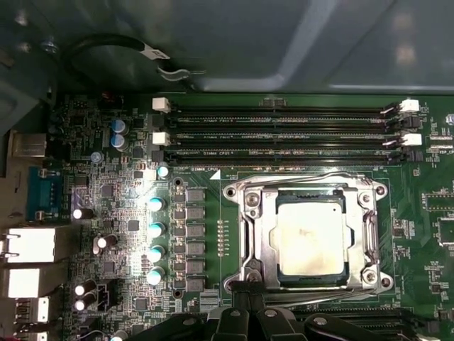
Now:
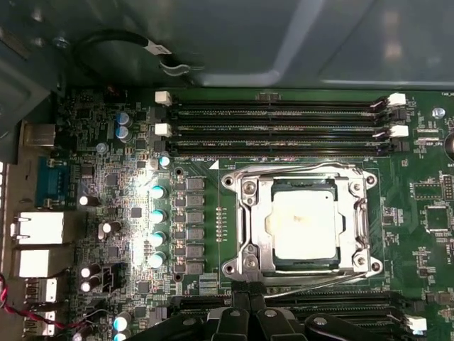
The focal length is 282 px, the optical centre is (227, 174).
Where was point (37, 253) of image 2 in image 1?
[27, 272]
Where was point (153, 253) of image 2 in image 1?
[151, 268]
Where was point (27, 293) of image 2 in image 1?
[17, 313]
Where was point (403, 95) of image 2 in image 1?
[416, 101]
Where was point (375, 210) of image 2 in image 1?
[385, 223]
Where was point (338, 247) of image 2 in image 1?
[346, 262]
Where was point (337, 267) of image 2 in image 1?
[345, 283]
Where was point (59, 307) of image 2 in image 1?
[52, 326]
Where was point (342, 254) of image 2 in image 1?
[351, 270]
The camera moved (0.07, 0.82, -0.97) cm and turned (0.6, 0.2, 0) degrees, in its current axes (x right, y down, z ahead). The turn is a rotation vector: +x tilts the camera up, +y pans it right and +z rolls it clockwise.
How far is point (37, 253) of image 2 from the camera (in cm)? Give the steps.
Same point in image 1: (27, 272)
Lens distortion: small
Corrected for the turn = (27, 272) rotated by (-0.6, -0.2, 0) degrees = (25, 276)
Shift in y = 276 - 253 = 23 px
Pixels from centre = 276 - 174 = 102 px
Depth = (focal length * move down - pixels from centre * move ahead) / shift = (282 * 0.82 - 102 * (-0.97)) / 23 = (231.24 - (-98.94)) / 23 = 330.18 / 23 = 14.4 cm
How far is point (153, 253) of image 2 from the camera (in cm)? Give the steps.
Same point in image 1: (151, 268)
Lens distortion: small
Corrected for the turn = (151, 268) rotated by (-0.6, -0.2, 0) degrees = (150, 271)
Shift in y = 271 - 253 = 18 px
Pixels from centre = 271 - 174 = 97 px
Depth = (focal length * move down - pixels from centre * move ahead) / shift = (282 * 0.82 - 97 * (-0.97)) / 18 = (231.24 - (-94.09)) / 18 = 325.33 / 18 = 18.1 cm
